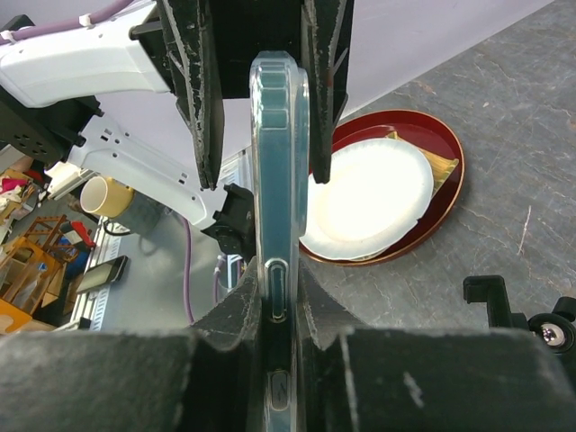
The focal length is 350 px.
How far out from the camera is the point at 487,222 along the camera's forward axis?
45.0cm

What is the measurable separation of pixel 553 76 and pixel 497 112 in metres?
0.09

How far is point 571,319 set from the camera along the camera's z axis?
237mm

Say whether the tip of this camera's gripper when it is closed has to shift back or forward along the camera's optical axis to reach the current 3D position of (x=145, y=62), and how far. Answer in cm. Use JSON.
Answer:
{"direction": "forward", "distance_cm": 12.5}

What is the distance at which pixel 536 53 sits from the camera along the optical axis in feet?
1.81

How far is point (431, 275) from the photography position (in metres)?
0.45

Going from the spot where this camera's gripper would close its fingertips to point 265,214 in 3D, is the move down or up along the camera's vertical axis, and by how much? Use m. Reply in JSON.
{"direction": "up", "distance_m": 0.021}

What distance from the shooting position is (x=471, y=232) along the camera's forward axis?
0.45m

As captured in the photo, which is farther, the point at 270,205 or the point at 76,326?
the point at 76,326

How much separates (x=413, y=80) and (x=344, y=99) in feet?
1.89

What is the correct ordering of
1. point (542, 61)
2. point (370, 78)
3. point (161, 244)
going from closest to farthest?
point (542, 61), point (370, 78), point (161, 244)

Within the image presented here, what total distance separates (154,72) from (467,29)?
65.8 centimetres

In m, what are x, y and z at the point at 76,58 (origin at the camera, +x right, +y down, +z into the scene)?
(-0.176, -0.133, 0.293)

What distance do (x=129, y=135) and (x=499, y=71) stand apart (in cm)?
58.1

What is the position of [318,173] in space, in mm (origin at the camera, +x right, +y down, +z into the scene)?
(11, -15, 120)

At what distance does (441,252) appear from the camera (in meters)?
0.46

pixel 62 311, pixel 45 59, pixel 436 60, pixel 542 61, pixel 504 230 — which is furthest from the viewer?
pixel 62 311

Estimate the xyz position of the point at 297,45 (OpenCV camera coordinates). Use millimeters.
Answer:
(5, -80, 164)

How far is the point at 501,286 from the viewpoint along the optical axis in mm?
228

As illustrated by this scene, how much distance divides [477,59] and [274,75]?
675 millimetres

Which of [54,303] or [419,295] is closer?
[419,295]

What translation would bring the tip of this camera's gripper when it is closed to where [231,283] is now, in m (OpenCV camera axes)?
(-0.095, 0.098, 0.479)

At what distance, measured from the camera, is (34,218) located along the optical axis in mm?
2875

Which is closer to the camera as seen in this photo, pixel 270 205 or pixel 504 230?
pixel 270 205

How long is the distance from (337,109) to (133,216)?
0.73 meters

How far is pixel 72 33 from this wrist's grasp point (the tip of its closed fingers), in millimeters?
290

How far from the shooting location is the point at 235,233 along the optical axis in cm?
51.4
